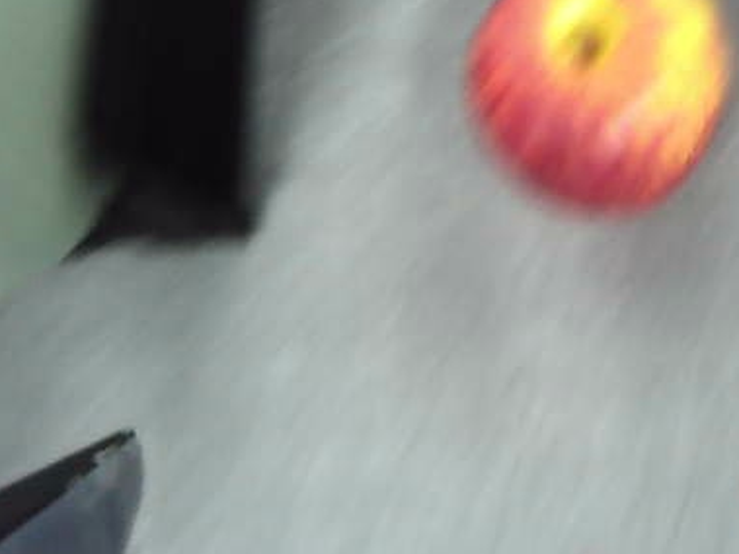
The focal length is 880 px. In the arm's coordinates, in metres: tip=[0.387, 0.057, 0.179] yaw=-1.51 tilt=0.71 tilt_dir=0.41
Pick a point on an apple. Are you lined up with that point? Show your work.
Apple: at (601, 73)
Spot straight below the gripper: (608, 528)
Gap right in the picture ~ 0.011 m
Gap up in the picture ~ 0.115 m
Picture right, in the arm's axes = (cos(yaw), sin(yaw)) = (cos(-1.51), sin(-1.51)) = (0.061, -0.998)
Picture up, in the arm's axes = (-sin(yaw), cos(yaw)) = (0.998, 0.061)
Move = gap right * picture right + gap up * picture up = 0.011 * (0.061, -0.998) + 0.115 * (0.998, 0.061) = (0.115, -0.004) m
New position = tip + move = (0.387, 0.057) + (0.115, -0.004) = (0.502, 0.053) m
Length of the move = sqrt(0.115**2 + (-0.004)**2) = 0.115 m
Lined up (within 0.02 m)? 0.115 >= 0.02, so no
